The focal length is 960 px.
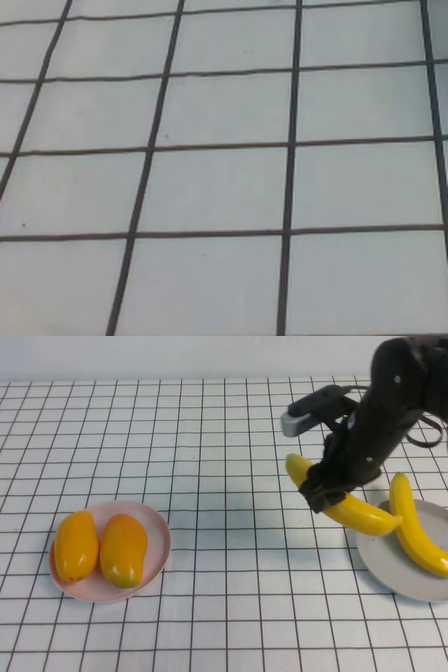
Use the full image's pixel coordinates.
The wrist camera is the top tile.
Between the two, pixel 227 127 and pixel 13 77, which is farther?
pixel 13 77

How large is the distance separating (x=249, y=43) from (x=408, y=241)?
118mm

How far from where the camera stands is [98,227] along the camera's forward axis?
1.019 ft

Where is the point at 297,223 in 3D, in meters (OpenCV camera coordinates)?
(0.022, 0.017, 0.297)

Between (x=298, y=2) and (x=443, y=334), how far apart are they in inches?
6.72

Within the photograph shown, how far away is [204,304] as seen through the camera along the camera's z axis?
0.920 feet

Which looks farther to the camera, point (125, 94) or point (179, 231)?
point (125, 94)

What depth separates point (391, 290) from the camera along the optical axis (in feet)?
0.895

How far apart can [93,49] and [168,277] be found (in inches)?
5.07

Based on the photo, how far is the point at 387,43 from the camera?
1.166ft

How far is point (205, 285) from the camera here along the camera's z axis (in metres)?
0.285

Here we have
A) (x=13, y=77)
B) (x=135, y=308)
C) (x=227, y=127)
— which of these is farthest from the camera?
(x=13, y=77)

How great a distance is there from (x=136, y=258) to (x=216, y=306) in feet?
0.109

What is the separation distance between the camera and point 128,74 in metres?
0.368

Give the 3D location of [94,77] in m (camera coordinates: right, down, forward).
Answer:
(-0.049, -0.035, 0.370)

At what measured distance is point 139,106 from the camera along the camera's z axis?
0.352m

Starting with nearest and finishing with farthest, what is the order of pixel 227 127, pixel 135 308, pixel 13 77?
pixel 135 308 < pixel 227 127 < pixel 13 77

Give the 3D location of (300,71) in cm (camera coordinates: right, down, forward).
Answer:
(2.8, -3.6, 35.3)

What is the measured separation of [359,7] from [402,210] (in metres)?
0.112

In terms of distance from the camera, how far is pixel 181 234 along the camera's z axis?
0.991 feet

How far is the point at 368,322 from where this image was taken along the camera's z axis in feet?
0.873

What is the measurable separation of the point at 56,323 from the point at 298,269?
0.072m

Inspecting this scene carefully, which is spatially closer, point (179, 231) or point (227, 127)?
point (179, 231)
